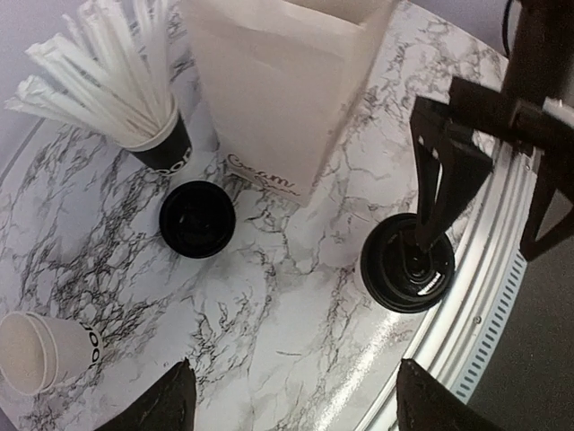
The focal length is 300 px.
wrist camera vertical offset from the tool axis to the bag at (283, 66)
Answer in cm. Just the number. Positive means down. -10.2
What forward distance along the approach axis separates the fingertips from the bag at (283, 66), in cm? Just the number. 11.9
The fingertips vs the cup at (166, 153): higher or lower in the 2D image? lower
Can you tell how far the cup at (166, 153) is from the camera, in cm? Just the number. 32.0
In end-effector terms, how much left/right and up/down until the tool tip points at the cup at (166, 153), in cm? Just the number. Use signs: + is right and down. -14.6, -2.5
